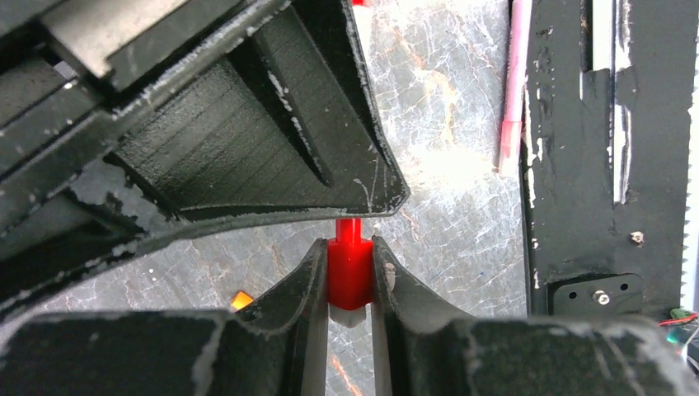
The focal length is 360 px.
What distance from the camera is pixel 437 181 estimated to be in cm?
26.1

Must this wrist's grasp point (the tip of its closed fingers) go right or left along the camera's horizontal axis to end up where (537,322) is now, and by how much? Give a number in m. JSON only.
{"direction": "right", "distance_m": 0.020}

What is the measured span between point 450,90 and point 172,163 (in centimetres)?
21.0

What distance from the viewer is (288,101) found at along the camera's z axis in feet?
0.275

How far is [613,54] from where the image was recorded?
0.238 meters

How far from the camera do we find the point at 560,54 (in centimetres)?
23.9

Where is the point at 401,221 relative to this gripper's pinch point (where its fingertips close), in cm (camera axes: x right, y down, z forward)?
(3.7, -0.2, 12.0)

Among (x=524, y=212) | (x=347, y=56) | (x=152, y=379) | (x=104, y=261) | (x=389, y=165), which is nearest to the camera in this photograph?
(x=152, y=379)

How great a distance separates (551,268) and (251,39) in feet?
0.937

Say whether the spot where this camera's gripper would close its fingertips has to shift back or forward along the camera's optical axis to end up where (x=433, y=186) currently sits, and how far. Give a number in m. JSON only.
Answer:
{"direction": "forward", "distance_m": 0.113}

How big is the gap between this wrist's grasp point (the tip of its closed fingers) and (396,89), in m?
0.136

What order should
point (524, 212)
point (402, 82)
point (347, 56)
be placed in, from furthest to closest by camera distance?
point (524, 212), point (402, 82), point (347, 56)

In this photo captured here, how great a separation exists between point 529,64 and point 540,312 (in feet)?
0.635

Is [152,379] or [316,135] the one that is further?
[316,135]

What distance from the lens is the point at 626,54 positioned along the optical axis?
236 mm

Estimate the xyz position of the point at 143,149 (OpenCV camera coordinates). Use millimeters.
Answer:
(-42, -10, 70)

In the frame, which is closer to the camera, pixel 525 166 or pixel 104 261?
pixel 104 261

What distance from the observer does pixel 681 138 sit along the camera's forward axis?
25.1 centimetres

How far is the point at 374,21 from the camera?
0.232 metres

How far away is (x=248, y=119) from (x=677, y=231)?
1.088 feet

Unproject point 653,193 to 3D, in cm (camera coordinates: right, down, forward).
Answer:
(22.1, -0.4, 26.2)

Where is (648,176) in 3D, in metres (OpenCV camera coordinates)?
(0.215, -0.017, 0.258)

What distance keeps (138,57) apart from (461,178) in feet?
0.771

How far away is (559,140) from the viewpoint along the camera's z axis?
25.4cm

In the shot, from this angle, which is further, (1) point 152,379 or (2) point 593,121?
(2) point 593,121

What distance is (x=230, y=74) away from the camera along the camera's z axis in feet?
0.258

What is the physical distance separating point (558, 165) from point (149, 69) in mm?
272
